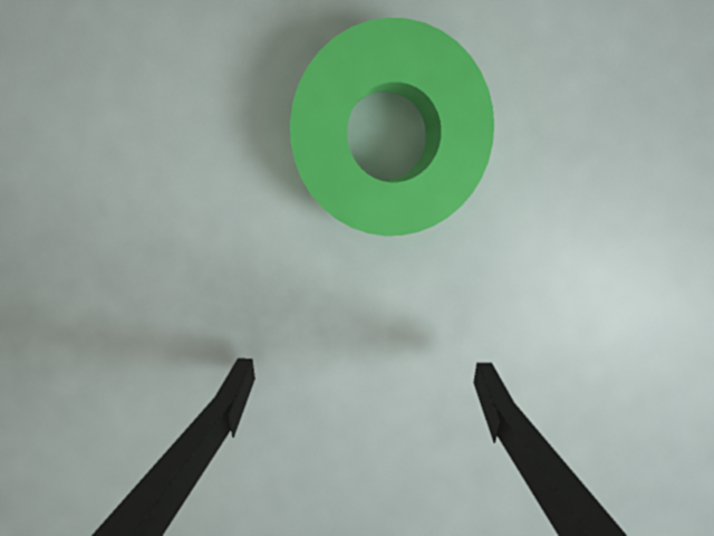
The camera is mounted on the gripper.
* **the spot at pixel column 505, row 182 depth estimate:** 16.4 cm
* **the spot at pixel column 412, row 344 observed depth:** 17.7 cm
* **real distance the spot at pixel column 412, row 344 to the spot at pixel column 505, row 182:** 7.8 cm
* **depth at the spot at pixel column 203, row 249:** 15.7 cm
